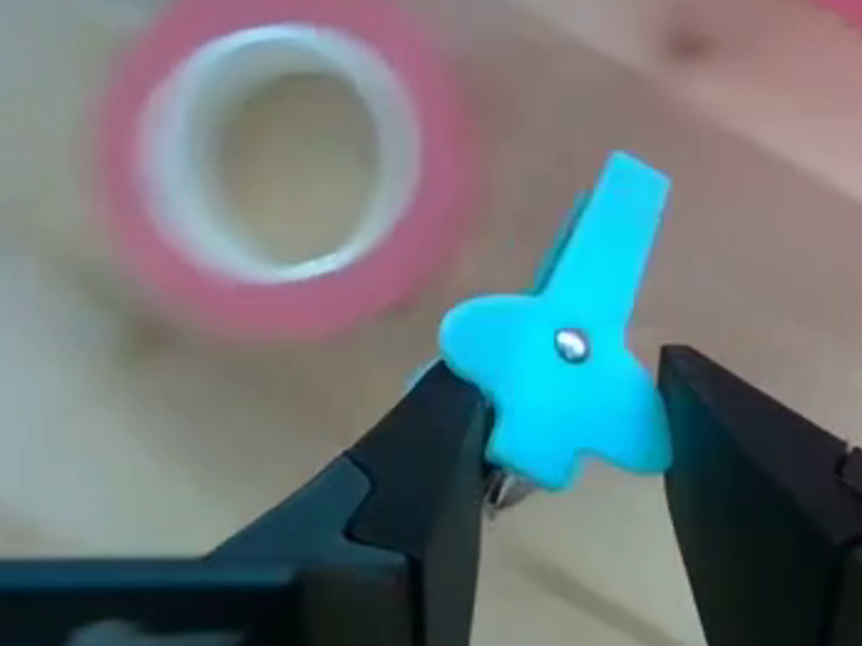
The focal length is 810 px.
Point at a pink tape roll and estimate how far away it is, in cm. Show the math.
Location: (279, 23)
Opposite edges: (98, 154), (465, 154)
Size in pixels = 465 - 98 = 367 px
Physical size: about 6.1 cm
Distance = focal length * physical size / size in pixels = 810 * 6.1 / 367 = 13.5 cm
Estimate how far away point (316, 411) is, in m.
0.161
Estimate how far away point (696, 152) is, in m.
0.162
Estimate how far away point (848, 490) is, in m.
0.070
